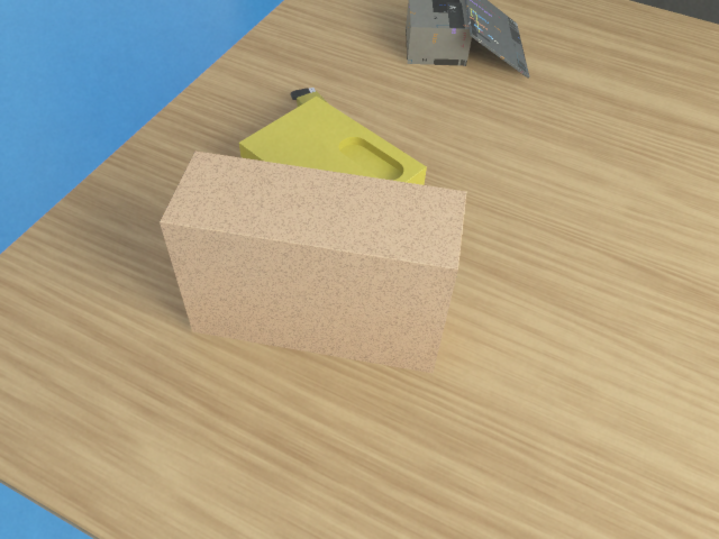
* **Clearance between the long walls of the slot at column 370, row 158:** 3.8 cm
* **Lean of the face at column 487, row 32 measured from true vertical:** 56 degrees
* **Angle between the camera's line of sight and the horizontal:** 52 degrees
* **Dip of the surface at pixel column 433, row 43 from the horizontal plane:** 90 degrees
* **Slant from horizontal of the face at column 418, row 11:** 0 degrees
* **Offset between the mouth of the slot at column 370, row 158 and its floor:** 1.3 cm
